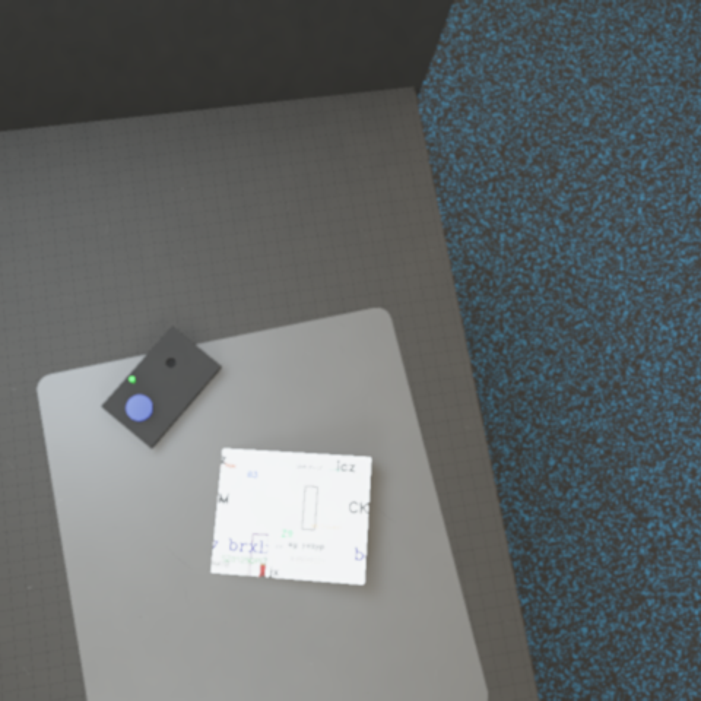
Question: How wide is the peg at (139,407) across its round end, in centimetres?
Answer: 2.9

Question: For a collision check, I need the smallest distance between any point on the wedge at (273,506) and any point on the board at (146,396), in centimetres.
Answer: 6.3

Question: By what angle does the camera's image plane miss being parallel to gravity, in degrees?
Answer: 75

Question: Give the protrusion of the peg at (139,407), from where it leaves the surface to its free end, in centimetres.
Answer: 0.7

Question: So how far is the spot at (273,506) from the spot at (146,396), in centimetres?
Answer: 19.4

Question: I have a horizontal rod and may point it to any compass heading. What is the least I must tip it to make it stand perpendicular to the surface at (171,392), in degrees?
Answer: 90

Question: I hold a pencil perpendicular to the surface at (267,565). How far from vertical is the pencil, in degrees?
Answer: 10

